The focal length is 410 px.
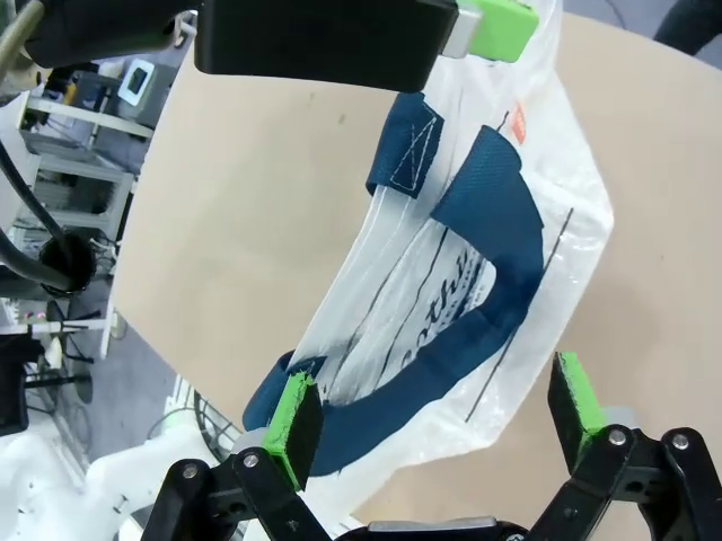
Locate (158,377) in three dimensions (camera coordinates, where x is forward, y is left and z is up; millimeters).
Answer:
(1789, 941, -451)

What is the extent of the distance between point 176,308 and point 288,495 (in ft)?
1.749

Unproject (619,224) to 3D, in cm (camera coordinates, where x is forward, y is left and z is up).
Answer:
(31.1, -23.5, 5.2)

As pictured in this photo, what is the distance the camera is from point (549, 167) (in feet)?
1.126

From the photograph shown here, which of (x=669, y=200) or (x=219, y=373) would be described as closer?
(x=669, y=200)

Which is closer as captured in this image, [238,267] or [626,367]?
[626,367]

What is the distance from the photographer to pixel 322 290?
447 mm

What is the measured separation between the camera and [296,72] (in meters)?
0.083

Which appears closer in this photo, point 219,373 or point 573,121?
point 573,121

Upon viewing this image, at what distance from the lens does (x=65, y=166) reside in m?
1.535

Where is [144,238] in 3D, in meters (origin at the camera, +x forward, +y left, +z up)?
(0.604, 0.338, 0.072)

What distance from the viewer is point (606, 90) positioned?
0.321 meters

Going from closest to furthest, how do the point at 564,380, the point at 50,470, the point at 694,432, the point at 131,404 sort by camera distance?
1. the point at 694,432
2. the point at 564,380
3. the point at 50,470
4. the point at 131,404

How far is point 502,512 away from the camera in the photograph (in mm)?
330

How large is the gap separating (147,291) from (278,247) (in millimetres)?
266

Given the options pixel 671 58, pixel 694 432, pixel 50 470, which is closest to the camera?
pixel 694 432

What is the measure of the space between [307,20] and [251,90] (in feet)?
1.623

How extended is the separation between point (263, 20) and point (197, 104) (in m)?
0.573

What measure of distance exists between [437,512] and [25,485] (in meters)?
0.605

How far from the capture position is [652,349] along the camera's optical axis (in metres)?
0.285

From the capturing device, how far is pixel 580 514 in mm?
62

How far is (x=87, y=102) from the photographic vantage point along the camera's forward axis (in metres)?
1.759

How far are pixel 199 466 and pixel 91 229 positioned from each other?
2161 millimetres
